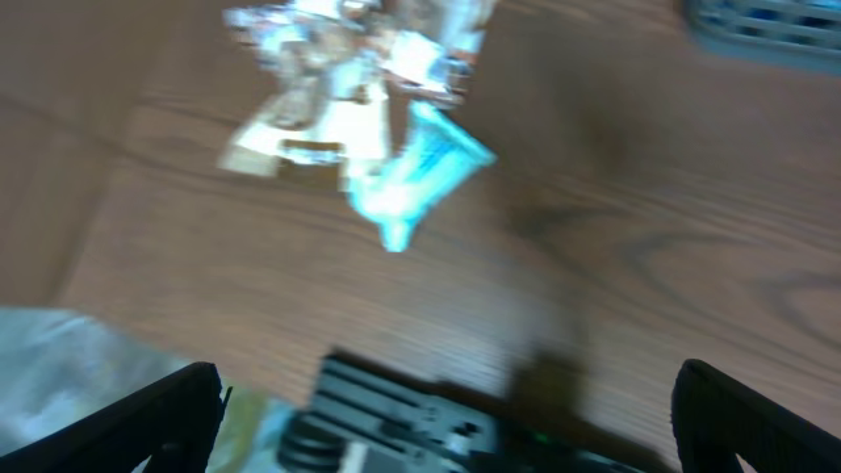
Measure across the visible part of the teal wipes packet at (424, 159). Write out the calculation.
Real size ≈ 12.1 cm
Edges: (367, 217), (458, 126)
Size in pixels = √((458 − 367)² + (217 − 126)²) = 129 px
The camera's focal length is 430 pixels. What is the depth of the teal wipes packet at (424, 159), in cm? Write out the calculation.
Distance from the camera = focal length × real size / size in pixels = 430 × 12.1 / 129 = 40.3 cm
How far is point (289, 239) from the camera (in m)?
0.450
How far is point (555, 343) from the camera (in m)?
0.375
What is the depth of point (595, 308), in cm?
37.3
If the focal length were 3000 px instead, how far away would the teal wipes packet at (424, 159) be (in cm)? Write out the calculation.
Distance from the camera = focal length × real size / size in pixels = 3000 × 12.1 / 129 = 281.4 cm
